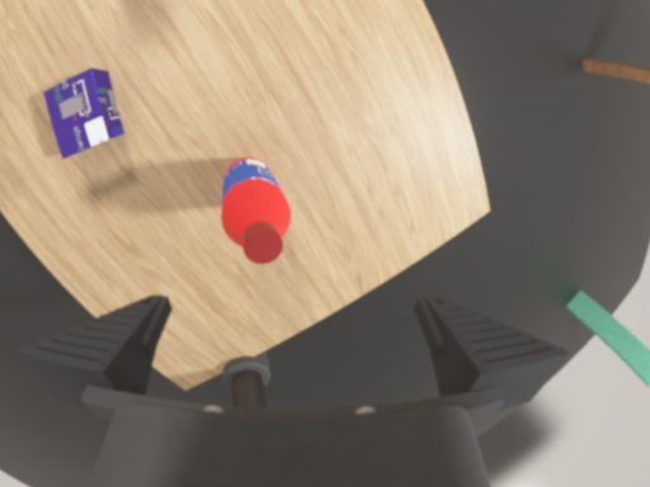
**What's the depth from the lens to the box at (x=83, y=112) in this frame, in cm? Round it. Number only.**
24

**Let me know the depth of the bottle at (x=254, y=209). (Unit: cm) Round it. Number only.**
24

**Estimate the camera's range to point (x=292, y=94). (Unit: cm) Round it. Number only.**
35

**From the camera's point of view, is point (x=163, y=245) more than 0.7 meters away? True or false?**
false

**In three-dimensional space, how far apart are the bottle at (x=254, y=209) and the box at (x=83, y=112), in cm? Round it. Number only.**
23

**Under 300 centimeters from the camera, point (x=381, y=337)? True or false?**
true

